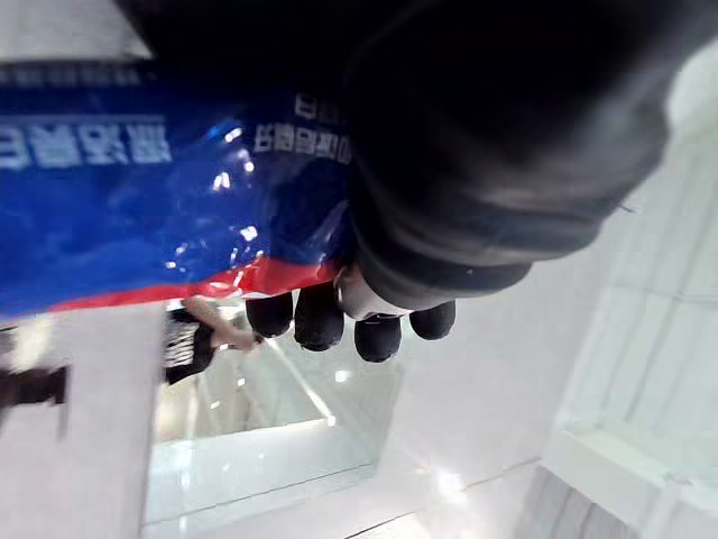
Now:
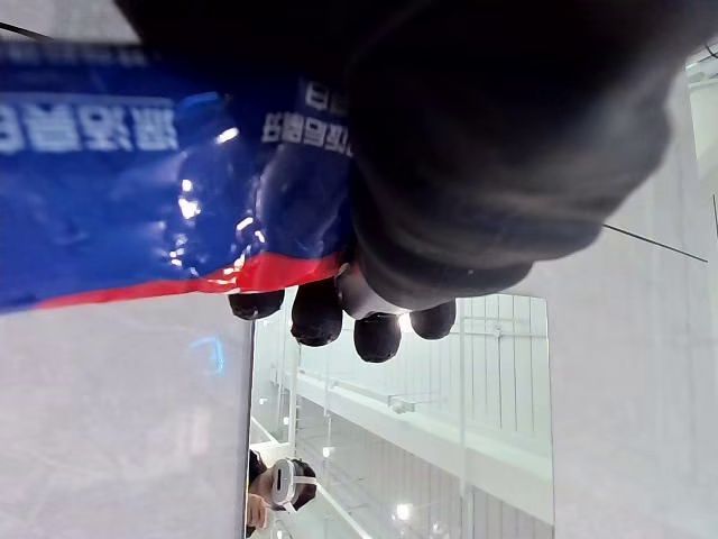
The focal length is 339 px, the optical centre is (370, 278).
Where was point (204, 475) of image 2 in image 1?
hidden
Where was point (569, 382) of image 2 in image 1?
hidden
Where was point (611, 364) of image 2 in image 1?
hidden
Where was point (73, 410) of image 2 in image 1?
out of view
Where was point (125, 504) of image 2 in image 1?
hidden
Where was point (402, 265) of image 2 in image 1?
on the gripper
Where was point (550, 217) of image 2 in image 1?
on the gripper
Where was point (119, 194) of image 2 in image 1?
on the gripper
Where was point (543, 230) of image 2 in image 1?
on the gripper
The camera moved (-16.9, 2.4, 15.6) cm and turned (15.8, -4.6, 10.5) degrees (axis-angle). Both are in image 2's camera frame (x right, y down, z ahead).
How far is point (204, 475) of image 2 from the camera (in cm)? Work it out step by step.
Same point in image 1: hidden, so can't triangulate
Depth by eye ≈ 31.5 cm
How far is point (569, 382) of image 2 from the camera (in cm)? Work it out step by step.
Same point in image 1: hidden, so can't triangulate
Depth by eye ≈ 77.3 cm
